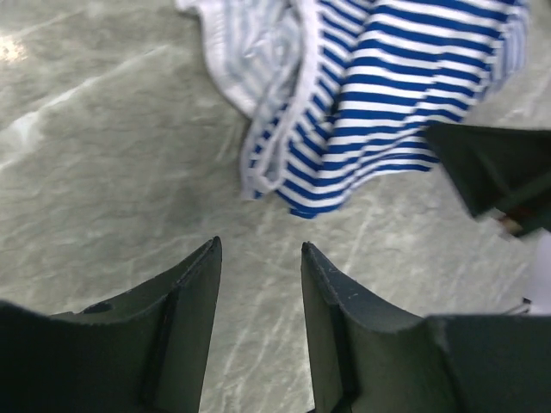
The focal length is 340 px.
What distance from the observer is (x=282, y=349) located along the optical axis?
29.2 centimetres

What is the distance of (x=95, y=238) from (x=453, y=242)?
38.9 centimetres

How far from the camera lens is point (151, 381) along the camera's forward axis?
0.07m

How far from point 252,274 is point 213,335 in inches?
2.06

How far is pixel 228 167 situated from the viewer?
0.22 metres

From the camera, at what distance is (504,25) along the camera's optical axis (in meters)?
0.21

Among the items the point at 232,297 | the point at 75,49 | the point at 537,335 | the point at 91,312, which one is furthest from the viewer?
the point at 232,297

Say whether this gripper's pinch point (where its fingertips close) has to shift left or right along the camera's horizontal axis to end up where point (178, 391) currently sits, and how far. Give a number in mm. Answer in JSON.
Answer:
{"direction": "left", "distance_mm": 19}

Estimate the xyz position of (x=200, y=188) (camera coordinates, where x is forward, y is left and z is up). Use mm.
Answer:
(213, 47, 13)

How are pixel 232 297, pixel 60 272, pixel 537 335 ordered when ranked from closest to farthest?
pixel 537 335, pixel 60 272, pixel 232 297

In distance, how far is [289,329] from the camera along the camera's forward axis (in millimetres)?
290

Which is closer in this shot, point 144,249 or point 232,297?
point 144,249

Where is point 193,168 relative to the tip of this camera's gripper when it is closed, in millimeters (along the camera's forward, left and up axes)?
(58, 44, 43)

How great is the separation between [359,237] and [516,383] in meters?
0.29

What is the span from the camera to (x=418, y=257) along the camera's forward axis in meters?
0.38

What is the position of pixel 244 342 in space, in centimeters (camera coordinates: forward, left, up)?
(26.5, 2.4, -10.5)

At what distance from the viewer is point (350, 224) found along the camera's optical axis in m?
0.30

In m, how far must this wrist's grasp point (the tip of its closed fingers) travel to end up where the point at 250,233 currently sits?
0.09

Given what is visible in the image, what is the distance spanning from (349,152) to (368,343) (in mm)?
165

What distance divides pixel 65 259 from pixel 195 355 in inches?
4.64

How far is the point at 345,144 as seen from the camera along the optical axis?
7.66 inches

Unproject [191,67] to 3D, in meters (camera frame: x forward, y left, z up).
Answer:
(0.191, 0.047, 0.081)

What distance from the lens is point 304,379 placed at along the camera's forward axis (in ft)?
1.05

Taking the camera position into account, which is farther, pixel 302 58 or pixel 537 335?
pixel 302 58

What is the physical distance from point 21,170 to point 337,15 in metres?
0.18

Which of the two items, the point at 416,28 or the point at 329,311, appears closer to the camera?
the point at 329,311

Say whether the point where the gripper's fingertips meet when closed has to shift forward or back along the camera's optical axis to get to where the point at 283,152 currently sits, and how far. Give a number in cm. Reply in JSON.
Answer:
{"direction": "forward", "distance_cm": 2.9}
